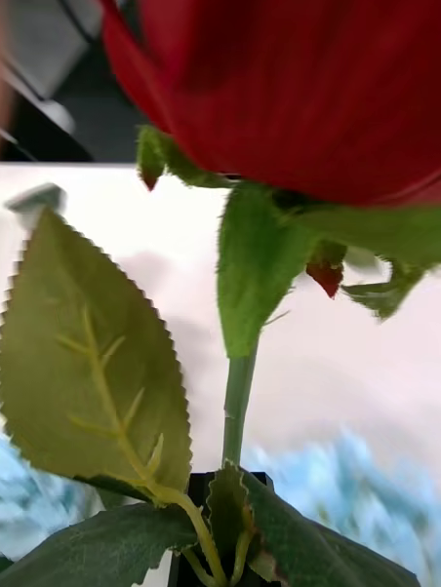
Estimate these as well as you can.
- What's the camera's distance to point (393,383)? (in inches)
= 12.4
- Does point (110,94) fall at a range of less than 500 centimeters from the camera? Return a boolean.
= True
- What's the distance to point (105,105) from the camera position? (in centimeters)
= 218.9
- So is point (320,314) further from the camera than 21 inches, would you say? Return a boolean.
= False
